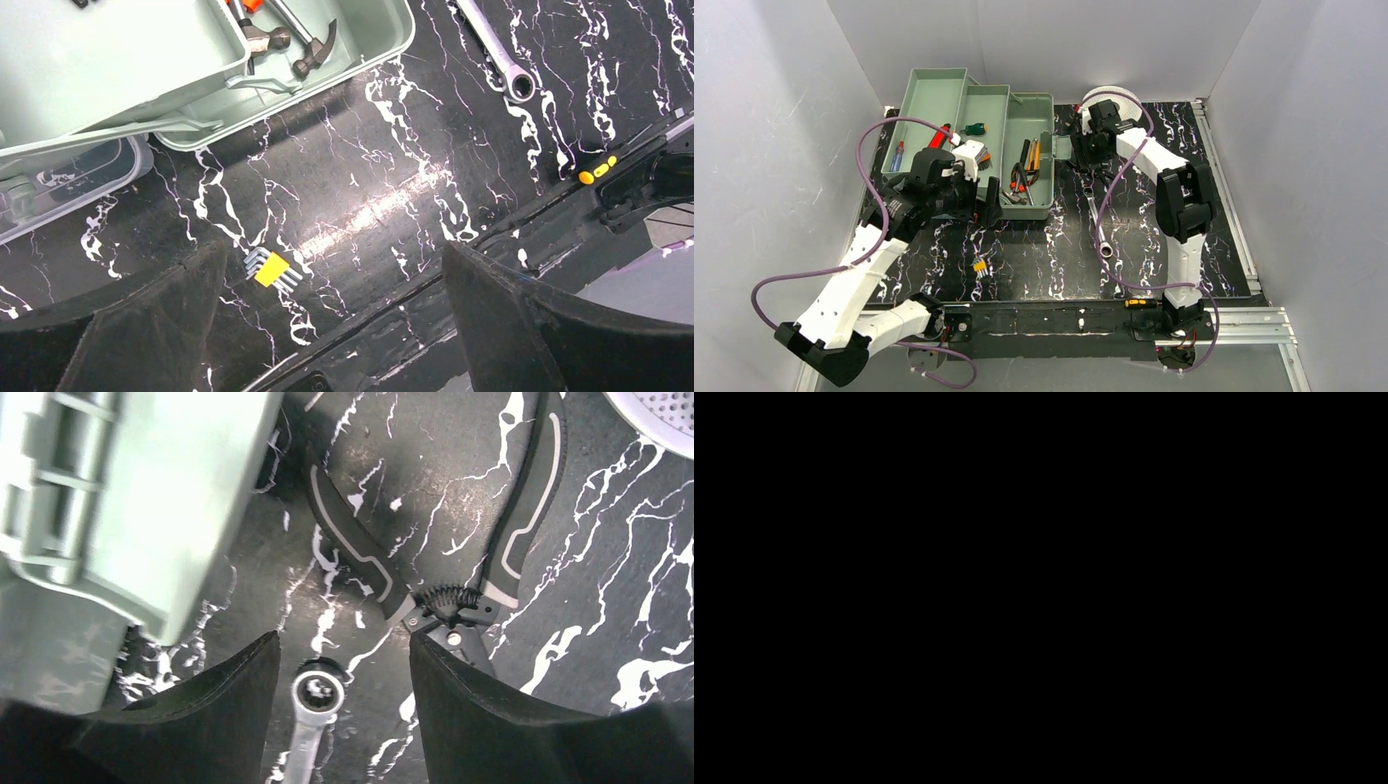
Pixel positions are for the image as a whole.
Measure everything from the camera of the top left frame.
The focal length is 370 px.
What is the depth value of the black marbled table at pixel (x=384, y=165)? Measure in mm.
408
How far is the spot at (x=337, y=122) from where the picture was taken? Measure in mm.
393
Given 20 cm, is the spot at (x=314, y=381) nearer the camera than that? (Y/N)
N
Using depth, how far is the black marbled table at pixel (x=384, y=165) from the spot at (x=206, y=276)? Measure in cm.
30.1
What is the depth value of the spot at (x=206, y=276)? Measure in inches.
5.0
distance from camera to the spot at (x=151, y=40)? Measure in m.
0.230
